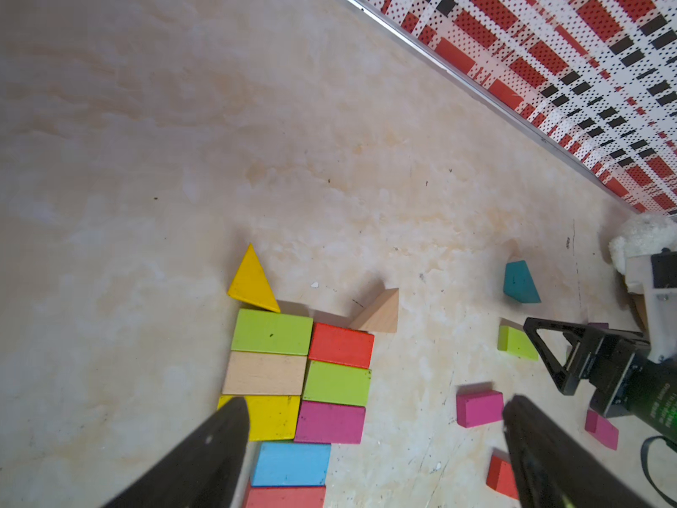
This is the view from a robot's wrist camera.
Query: After an up-down flip of the picture, where would the yellow wedge at (x=251, y=282) sit relative to the wood wedge at (x=378, y=314): right or left? Return JSON.
Result: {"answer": "left"}
Query: If the wood wedge at (x=378, y=314) were spun around to face directly away from the yellow wedge at (x=251, y=282), which side of the picture would it be facing, left or right? Return JSON.
Result: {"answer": "right"}
